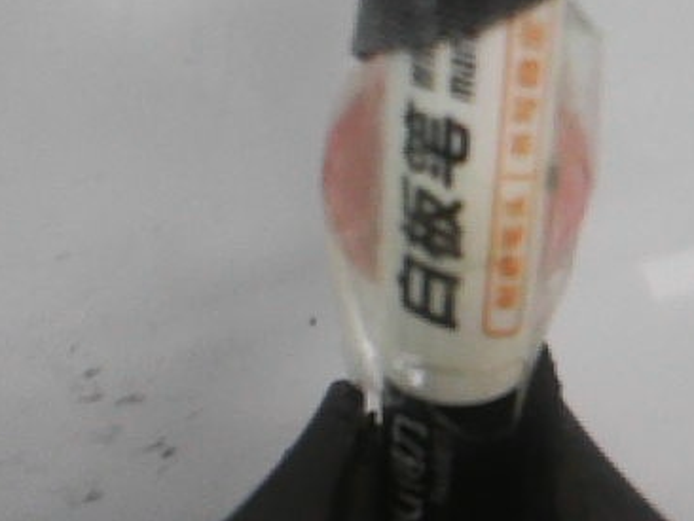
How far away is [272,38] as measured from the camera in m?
0.174

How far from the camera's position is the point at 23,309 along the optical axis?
204mm

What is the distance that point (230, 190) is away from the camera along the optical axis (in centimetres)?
19.1

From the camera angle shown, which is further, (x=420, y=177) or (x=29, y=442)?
(x=29, y=442)

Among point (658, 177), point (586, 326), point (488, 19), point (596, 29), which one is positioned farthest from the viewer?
point (586, 326)

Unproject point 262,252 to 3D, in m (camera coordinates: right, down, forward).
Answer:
(-0.018, -0.002, 0.200)

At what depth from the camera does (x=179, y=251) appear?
19.8 centimetres

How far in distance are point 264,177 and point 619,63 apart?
2.95 inches

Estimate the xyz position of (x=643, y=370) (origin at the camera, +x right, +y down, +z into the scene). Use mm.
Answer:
(75, 28, 230)

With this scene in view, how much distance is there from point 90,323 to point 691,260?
135mm

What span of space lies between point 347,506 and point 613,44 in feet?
0.400

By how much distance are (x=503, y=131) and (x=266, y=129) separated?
10.5 centimetres

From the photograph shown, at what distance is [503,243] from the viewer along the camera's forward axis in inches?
3.56

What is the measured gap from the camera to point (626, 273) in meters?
0.212

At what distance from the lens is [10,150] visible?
183mm

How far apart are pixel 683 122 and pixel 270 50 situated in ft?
0.285

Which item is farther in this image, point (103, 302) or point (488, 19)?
point (103, 302)

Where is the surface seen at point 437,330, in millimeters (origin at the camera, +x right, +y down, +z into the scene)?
(9, 7, 96)

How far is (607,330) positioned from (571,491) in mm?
138

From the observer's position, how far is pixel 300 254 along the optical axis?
20.1 cm

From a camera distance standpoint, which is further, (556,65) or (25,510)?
(25,510)

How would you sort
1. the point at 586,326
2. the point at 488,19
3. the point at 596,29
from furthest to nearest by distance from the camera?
the point at 586,326
the point at 596,29
the point at 488,19

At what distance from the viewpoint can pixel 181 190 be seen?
7.49 inches
